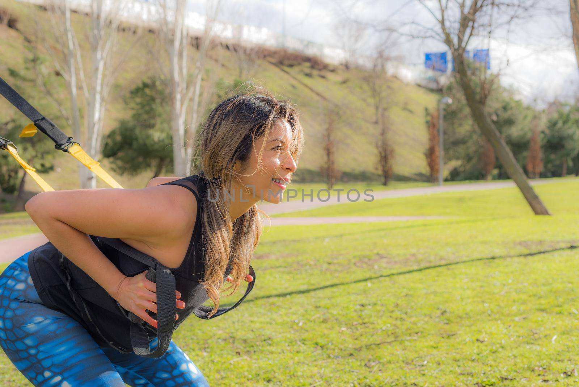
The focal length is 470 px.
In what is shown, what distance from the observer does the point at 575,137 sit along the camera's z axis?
39.7 meters

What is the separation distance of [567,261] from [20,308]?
6909 millimetres

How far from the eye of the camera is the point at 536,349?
361 centimetres

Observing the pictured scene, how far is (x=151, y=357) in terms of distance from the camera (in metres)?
1.61

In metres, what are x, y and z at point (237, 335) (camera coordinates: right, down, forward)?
(-0.48, 1.32, 4.44)

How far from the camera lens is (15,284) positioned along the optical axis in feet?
5.11

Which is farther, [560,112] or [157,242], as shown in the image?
[560,112]

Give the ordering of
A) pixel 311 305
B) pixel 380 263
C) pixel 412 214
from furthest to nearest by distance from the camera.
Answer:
pixel 412 214
pixel 380 263
pixel 311 305

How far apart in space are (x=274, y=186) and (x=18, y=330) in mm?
942

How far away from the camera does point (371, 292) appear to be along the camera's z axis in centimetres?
559

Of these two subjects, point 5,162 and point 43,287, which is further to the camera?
point 5,162

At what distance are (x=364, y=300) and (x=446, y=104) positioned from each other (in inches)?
1494

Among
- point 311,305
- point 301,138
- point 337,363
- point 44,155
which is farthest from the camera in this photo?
point 44,155

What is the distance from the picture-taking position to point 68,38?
15.6 meters

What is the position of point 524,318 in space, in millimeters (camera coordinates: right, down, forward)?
(2165, 1147, 4367)

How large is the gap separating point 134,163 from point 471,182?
2347cm

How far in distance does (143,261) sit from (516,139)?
138 ft

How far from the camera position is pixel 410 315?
4688 millimetres

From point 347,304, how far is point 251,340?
133 cm

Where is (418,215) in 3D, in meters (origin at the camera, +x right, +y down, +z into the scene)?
(4.21, 0.70, 15.50)

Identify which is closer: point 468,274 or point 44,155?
point 468,274

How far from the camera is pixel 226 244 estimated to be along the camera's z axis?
1571mm

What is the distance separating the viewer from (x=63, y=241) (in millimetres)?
1426
